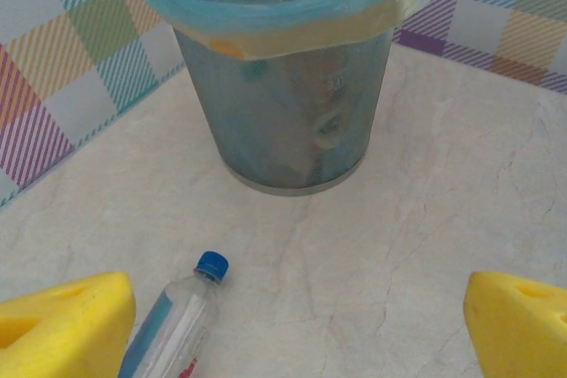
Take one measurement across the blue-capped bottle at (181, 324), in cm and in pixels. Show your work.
Real span ≈ 5.5 cm
Edge pixels: (151, 311), (207, 335)
Span in the image = √((207 - 151)² + (335 - 311)²) = 61 px
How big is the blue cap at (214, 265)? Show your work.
Real span ≈ 3.1 cm
Edge pixels: (200, 258), (227, 272)
Span in the image = √((227 - 200)² + (272 - 258)²) = 30 px
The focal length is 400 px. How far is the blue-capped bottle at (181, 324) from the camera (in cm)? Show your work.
Distance = focal length · real span / span in the image = 400 · 5.5 / 61 = 36.1 cm
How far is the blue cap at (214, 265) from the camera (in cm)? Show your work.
Distance = focal length · real span / span in the image = 400 · 3.1 / 30 = 41.3 cm
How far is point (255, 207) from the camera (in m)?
0.491
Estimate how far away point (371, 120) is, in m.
0.476
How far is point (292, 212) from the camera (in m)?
0.484
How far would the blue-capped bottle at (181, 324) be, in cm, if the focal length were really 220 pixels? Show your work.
Distance = focal length · real span / span in the image = 220 · 5.5 / 61 = 19.8 cm
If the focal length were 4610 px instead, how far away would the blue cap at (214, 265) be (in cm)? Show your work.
Distance = focal length · real span / span in the image = 4610 · 3.1 / 30 = 476.4 cm
